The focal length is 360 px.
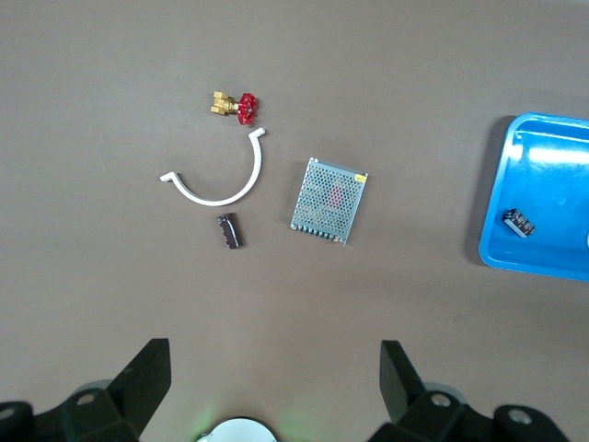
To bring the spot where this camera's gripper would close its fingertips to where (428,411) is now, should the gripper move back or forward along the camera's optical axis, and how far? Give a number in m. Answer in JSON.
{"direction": "back", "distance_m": 0.064}

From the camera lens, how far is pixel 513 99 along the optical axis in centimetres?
59.8

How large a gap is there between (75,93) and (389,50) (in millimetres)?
548

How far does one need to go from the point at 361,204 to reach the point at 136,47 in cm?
47.2

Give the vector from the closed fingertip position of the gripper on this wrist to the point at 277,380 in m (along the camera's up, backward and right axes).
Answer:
(-0.245, -0.536, -0.029)

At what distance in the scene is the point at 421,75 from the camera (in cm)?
59.7

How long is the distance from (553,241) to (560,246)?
0.054 ft

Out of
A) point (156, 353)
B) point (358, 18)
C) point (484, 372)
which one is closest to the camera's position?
point (156, 353)

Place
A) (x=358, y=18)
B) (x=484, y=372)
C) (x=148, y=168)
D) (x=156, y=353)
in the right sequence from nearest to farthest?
(x=156, y=353) → (x=358, y=18) → (x=148, y=168) → (x=484, y=372)

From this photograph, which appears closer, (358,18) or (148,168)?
(358,18)

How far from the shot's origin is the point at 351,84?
603 millimetres

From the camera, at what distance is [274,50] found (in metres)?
0.597

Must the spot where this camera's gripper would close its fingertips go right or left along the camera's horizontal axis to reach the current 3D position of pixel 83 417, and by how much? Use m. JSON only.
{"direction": "left", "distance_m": 0.048}

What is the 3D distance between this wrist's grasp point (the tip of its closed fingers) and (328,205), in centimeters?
46.1

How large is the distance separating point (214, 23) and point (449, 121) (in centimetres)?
43.0

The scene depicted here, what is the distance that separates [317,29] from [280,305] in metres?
0.489

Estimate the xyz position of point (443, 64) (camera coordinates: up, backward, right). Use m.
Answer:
(0.268, -0.593, 0.244)

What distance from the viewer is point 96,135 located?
2.068ft

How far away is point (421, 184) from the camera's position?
2.057ft

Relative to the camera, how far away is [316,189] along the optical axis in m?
0.608

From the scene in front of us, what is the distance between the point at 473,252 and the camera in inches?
25.38

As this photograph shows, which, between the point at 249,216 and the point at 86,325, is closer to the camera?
the point at 249,216

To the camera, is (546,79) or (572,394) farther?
(572,394)

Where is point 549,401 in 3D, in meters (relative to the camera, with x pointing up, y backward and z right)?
(-0.343, -0.689, 0.491)

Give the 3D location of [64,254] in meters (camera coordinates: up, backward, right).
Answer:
(-0.056, -0.669, -0.440)

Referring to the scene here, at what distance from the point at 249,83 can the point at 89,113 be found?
289 millimetres

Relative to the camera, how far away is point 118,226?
65.7cm
